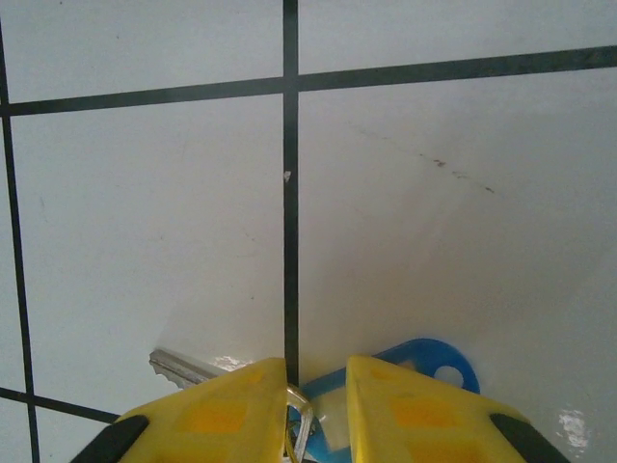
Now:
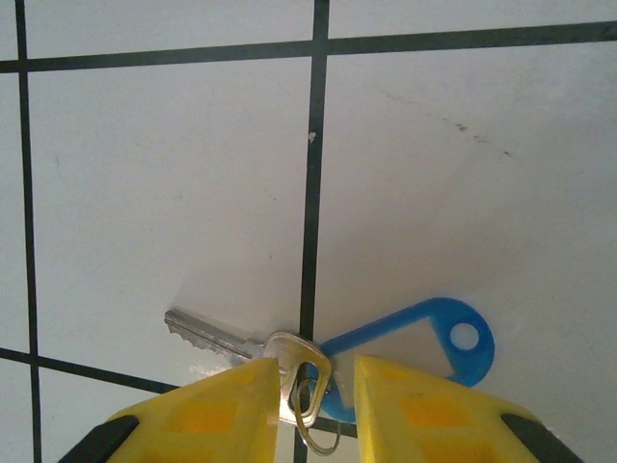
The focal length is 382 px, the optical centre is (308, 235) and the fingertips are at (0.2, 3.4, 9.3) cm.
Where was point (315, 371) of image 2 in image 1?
[298, 415]
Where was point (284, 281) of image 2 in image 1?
[266, 322]
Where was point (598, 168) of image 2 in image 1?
[585, 203]
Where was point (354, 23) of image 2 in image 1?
[323, 58]
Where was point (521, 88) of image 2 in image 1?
[499, 120]
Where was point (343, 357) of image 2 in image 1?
[327, 397]
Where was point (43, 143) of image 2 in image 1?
[29, 186]
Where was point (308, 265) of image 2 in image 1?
[289, 307]
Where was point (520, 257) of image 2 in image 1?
[506, 297]
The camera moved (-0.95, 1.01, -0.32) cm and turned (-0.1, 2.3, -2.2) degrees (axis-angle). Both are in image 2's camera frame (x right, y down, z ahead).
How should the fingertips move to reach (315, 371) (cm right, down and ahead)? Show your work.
Same point in image 1: (298, 415)
Lens distortion: small
With the camera's turn undone = (298, 415) rotated by (0.1, -2.3, 2.2) degrees = (276, 414)
Shift in y = 414 - 371 = 43 px
Pixels from centre = 414 - 235 = 179 px
Depth = (focal length * move down - pixels from centre * move ahead) / shift = (382 * 1.01 - 179 * (-0.32)) / 43 = (385.82 - (-57.28)) / 43 = 443.1 / 43 = 10.3 cm
Right of the camera = (x - centre x) * depth / focal length = (315 - 308) * 10.3 / 382 = 0.2 cm
Down from the camera = (y - centre y) * depth / focal length = (371 - 235) * 10.3 / 382 = 3.7 cm
Offset = (right, down, depth) - fingertips = (0.2, 3.7, 10.3) - (0.2, 3.4, 9.3) = (0.0, 0.3, 1.0) cm
Between the fingers? maybe
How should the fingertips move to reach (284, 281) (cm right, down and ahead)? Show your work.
Same point in image 1: (266, 322)
Lens distortion: small
With the camera's turn undone = (266, 322) rotated by (0.1, -2.3, 2.2) degrees = (247, 320)
Shift in y = 320 - 281 = 39 px
Pixels from centre = 320 - 235 = 85 px
Depth = (focal length * move down - pixels from centre * move ahead) / shift = (382 * 1.01 - 85 * (-0.32)) / 39 = (385.82 - (-27.2)) / 39 = 413.02 / 39 = 10.6 cm
Right of the camera = (x - centre x) * depth / focal length = (284 - 308) * 10.6 / 382 = -0.7 cm
Down from the camera = (y - centre y) * depth / focal length = (281 - 235) * 10.6 / 382 = 1.3 cm
Offset = (right, down, depth) - fingertips = (-0.7, 1.3, 10.6) - (0.2, 3.4, 9.3) = (-0.9, -2.1, 1.3) cm
Between the fingers? no
